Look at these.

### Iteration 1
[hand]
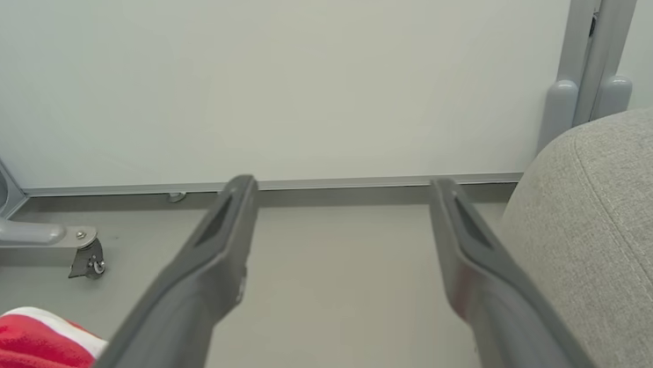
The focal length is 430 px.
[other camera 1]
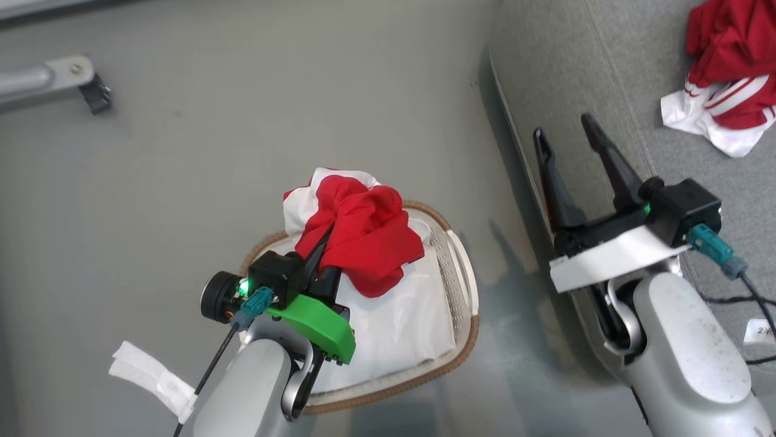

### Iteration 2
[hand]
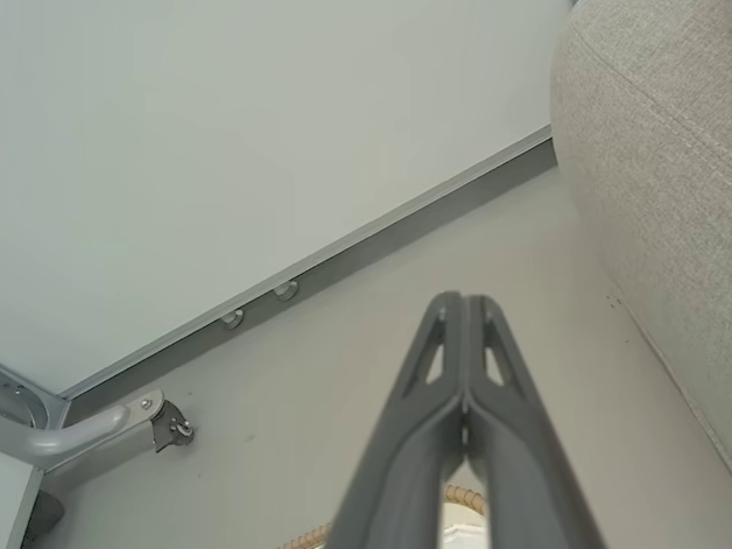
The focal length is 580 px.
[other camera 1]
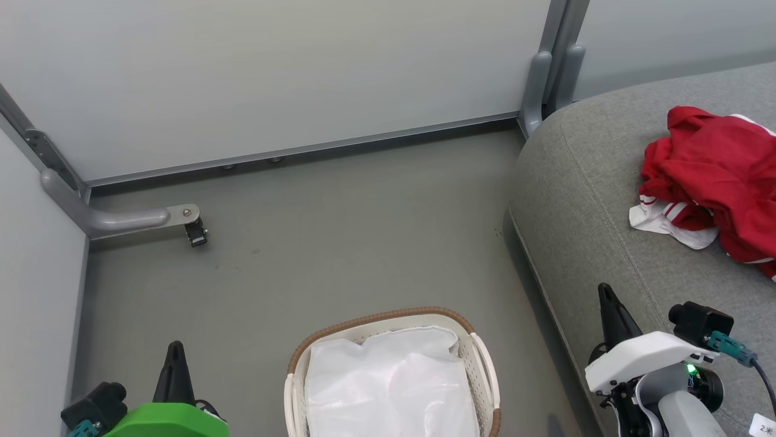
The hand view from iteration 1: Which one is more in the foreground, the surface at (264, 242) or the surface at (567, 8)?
The surface at (567, 8)
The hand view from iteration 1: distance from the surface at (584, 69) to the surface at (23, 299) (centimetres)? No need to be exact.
89cm
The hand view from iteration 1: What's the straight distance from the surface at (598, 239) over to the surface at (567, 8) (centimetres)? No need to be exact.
37cm
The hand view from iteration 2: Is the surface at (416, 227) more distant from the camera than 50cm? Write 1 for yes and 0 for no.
1
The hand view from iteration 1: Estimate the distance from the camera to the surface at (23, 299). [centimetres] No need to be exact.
69cm
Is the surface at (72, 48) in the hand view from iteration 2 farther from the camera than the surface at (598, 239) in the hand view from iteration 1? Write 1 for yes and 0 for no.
1
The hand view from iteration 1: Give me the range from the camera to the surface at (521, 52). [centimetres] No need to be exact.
54cm
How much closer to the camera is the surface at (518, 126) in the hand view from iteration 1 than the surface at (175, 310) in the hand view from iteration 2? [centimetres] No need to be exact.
24cm
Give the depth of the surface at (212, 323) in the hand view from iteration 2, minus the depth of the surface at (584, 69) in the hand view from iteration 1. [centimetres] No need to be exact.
37cm
